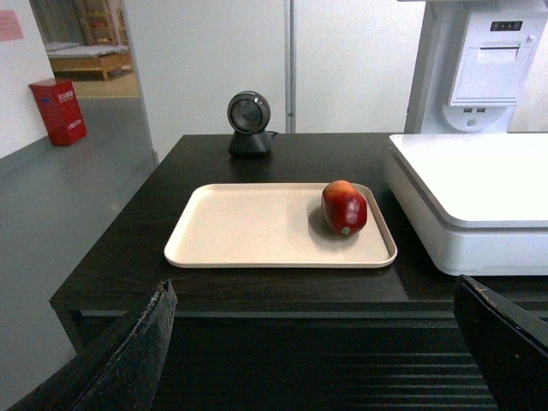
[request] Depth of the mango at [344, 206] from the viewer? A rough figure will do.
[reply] That's 18 inches.
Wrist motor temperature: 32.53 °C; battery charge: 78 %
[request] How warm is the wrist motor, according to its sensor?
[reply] The wrist motor is at 32.53 °C.
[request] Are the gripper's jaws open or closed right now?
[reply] Wide open
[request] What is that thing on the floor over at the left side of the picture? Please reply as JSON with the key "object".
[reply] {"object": "red box"}
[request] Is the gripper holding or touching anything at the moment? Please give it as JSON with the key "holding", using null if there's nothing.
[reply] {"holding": null}
